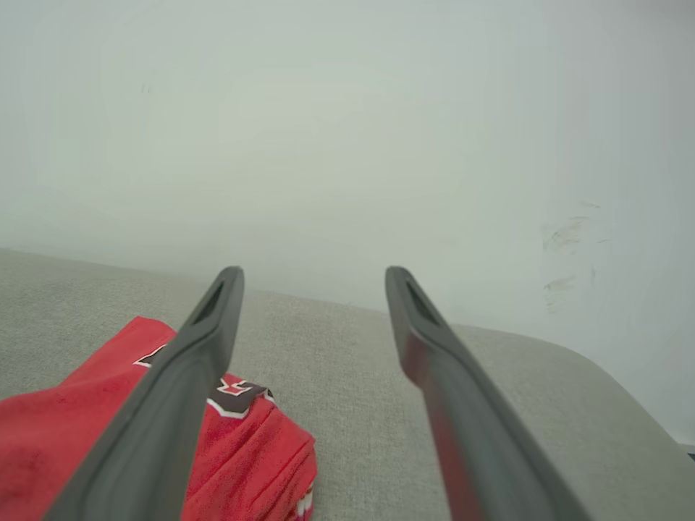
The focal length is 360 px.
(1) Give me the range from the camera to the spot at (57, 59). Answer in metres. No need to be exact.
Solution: 0.54
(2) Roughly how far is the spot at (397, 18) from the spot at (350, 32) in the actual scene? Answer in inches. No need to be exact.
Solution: 3
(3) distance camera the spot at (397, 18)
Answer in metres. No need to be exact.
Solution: 0.52
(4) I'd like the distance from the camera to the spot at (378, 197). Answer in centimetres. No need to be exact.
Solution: 61
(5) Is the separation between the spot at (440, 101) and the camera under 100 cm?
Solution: Yes
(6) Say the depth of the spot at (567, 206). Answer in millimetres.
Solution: 618
